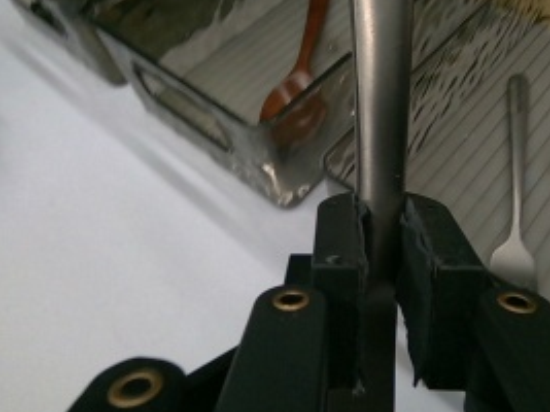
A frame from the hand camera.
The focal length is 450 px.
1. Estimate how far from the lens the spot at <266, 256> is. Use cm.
about 25.5 cm
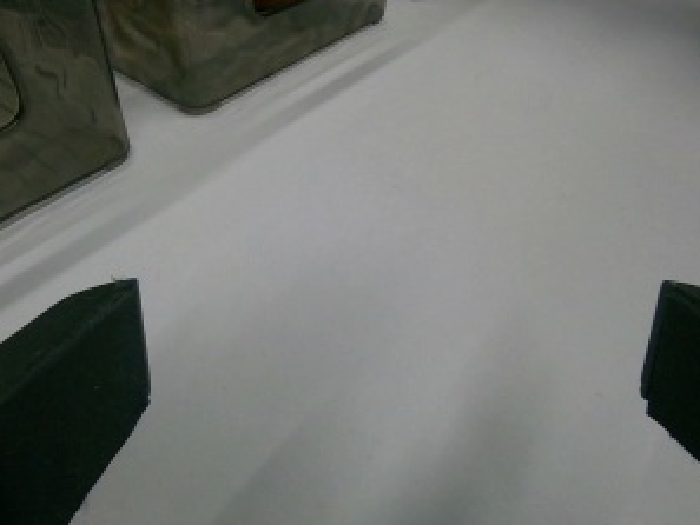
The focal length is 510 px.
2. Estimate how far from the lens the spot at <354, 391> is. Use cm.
about 14.7 cm
